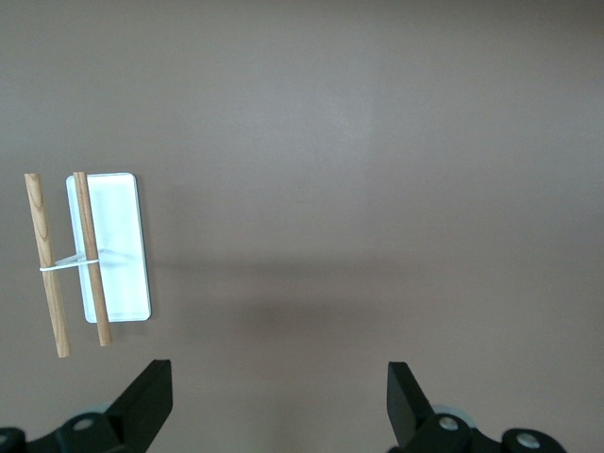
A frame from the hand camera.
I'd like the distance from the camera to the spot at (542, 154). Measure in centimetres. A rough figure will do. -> The range from the camera to the spot at (542, 154) is 56 cm.
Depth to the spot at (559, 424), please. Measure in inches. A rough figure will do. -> The camera is separated from the spot at (559, 424) by 25 in.
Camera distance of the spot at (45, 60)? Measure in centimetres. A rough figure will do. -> The estimated depth of the spot at (45, 60) from the camera is 54 cm.
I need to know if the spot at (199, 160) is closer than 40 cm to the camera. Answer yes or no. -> no
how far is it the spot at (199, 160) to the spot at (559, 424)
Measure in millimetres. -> The segment joining the spot at (199, 160) and the spot at (559, 424) has a length of 752 mm.
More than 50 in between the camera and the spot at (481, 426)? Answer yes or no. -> no
